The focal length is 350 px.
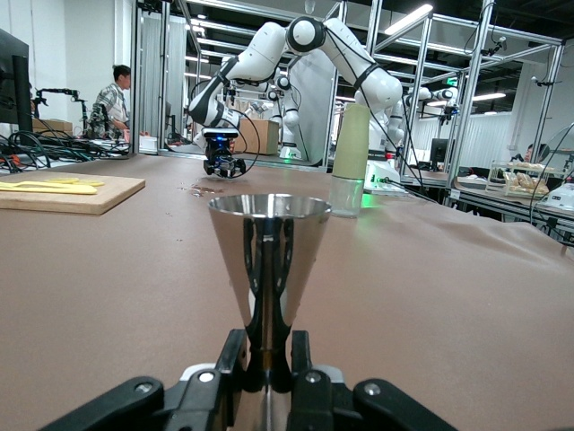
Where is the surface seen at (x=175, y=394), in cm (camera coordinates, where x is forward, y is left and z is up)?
(11.4, 3.8, -5.8)

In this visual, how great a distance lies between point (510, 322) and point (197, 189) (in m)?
0.762

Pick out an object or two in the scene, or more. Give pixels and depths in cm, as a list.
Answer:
- tapering silver metal cup [267, 260]: 13.0 cm

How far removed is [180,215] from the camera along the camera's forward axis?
60.6 centimetres

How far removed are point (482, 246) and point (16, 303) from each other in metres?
0.650

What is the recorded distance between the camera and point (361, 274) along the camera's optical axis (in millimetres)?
412

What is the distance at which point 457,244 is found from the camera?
60.8 cm

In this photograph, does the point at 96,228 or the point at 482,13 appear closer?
the point at 96,228

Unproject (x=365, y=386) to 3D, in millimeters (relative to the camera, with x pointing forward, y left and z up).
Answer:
(110, -24, -53)

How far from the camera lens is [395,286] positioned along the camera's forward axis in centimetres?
38.4

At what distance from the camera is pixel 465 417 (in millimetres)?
196

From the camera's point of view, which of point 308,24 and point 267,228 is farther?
point 308,24

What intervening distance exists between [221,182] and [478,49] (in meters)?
1.685

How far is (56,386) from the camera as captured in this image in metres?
0.185

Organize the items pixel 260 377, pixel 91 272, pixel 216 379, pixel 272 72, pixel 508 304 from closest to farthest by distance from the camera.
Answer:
pixel 216 379
pixel 260 377
pixel 91 272
pixel 508 304
pixel 272 72

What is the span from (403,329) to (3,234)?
0.456 metres

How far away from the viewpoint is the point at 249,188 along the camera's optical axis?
1.014 meters

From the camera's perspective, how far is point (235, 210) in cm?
15.8
